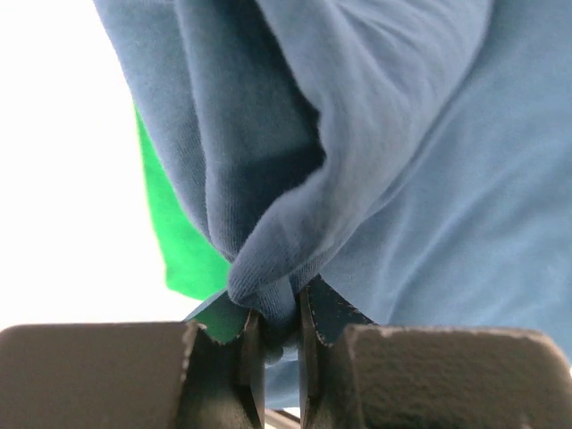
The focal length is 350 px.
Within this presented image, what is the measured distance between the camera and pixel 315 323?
0.078 metres

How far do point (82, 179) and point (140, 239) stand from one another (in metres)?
0.097

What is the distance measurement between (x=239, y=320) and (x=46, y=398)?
0.168 ft

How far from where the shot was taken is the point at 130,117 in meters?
0.399

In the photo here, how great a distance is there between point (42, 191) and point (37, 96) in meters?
0.088

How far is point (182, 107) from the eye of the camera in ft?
0.336

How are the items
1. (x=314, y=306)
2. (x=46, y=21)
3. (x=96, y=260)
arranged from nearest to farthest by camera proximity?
(x=314, y=306) → (x=46, y=21) → (x=96, y=260)

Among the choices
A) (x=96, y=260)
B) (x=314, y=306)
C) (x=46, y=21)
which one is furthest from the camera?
(x=96, y=260)

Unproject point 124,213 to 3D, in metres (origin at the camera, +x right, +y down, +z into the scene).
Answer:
(-0.184, -0.015, 0.409)

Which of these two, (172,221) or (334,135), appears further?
(172,221)

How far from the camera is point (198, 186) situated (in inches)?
4.38

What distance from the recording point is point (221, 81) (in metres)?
0.094

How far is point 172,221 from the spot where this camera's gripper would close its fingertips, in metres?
0.277

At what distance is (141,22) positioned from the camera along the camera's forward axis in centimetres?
9.1

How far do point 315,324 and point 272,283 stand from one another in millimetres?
17

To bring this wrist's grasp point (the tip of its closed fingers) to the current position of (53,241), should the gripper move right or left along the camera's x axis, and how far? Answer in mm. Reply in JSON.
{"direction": "left", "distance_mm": 229}

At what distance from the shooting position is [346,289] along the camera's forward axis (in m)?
0.172

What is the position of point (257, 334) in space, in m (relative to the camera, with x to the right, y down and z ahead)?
(-0.005, 0.021, 0.068)

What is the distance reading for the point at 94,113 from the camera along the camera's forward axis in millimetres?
367

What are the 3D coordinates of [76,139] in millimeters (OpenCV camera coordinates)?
(-209, -87, 356)

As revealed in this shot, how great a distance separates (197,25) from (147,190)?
0.358 metres

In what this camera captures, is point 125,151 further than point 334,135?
Yes

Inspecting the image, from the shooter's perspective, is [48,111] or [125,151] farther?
[125,151]

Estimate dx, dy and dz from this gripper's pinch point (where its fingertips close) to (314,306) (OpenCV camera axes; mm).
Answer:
(9, 3, -59)

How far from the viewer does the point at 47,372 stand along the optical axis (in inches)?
1.28

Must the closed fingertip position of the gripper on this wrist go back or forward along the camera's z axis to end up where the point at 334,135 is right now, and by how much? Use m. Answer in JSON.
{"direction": "back", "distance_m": 0.053}
